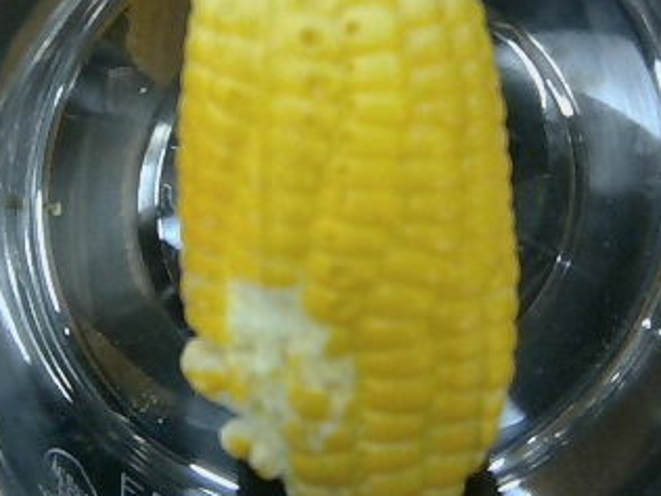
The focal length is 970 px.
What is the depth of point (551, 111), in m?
0.294
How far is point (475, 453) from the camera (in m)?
0.136
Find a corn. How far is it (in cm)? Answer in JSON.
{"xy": [348, 210], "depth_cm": 12.7}
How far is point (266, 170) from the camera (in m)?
0.128
